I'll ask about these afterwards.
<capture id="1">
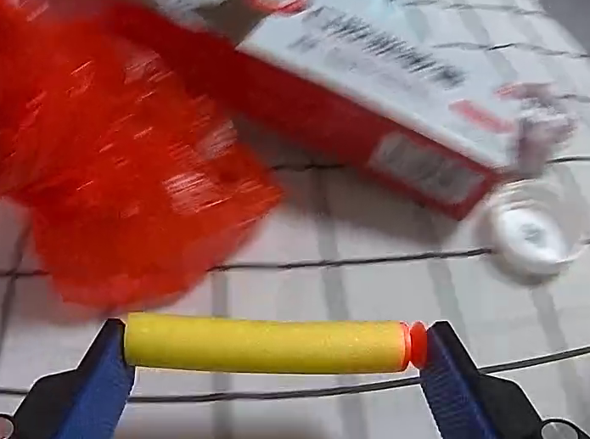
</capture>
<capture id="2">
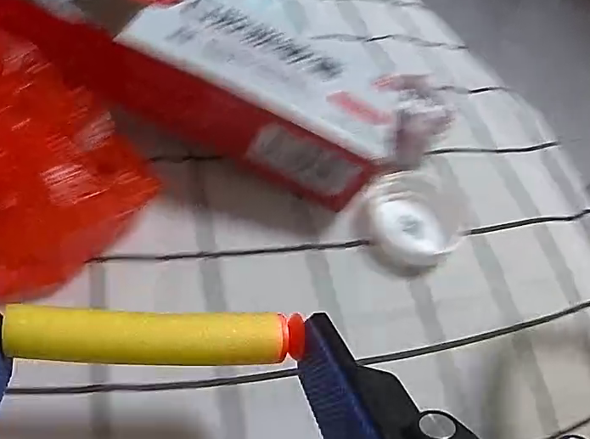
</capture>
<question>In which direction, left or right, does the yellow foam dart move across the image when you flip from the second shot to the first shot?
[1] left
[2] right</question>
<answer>2</answer>
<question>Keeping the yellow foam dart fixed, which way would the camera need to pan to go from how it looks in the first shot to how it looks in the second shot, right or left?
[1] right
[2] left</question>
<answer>1</answer>
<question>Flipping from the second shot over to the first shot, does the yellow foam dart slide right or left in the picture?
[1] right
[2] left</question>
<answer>1</answer>
